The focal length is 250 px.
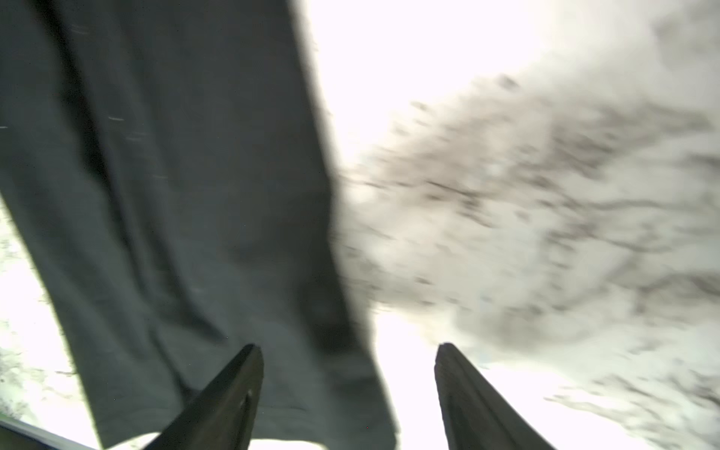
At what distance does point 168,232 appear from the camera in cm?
12.7

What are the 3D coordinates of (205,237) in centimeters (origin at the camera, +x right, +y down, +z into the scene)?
(-7.2, 0.9, 12.5)

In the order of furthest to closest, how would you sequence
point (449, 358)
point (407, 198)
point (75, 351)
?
point (75, 351) → point (407, 198) → point (449, 358)

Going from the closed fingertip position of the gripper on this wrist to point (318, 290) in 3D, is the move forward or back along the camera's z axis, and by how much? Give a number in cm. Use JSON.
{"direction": "forward", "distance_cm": 3.0}

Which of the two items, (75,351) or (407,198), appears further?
(75,351)

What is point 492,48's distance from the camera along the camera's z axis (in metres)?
0.09

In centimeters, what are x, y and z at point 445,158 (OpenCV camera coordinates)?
(3.7, -2.3, 10.0)

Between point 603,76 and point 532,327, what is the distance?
0.09 metres

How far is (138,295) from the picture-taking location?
0.14m

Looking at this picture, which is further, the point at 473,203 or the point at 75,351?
the point at 75,351

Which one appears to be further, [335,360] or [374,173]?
[335,360]

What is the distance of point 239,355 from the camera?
86 mm

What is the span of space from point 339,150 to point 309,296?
6.8 centimetres

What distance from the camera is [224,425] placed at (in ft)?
0.23

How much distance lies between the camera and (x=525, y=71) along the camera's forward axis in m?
0.09

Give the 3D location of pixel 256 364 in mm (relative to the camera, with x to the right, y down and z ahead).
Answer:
(-34, 49, 91)

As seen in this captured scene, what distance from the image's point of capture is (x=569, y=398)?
0.353 feet

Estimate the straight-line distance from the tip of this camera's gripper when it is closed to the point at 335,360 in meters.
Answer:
0.04

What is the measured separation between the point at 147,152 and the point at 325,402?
0.489 ft

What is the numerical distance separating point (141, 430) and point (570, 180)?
11.23 inches

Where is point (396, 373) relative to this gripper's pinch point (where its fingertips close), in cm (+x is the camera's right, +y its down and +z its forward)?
(2.2, 2.1, 3.0)

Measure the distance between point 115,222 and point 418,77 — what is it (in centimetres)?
16.3

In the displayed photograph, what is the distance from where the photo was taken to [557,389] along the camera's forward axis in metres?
0.11

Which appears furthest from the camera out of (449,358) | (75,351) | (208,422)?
(75,351)

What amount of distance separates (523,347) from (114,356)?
0.23 m

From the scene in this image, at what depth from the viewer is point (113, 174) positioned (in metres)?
0.13

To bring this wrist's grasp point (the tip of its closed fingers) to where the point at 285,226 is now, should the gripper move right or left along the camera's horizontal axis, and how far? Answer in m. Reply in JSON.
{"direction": "left", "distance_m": 0.032}
